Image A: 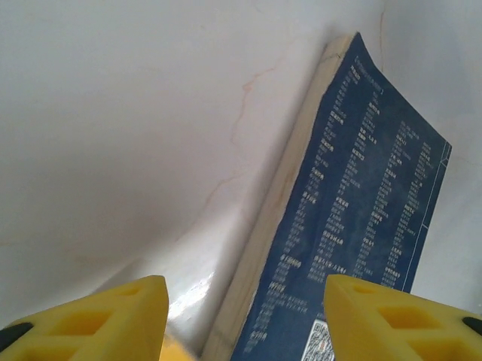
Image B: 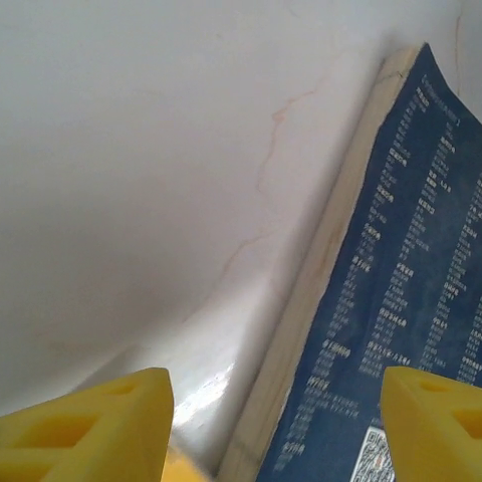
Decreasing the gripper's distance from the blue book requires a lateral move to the right.
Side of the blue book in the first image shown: right.
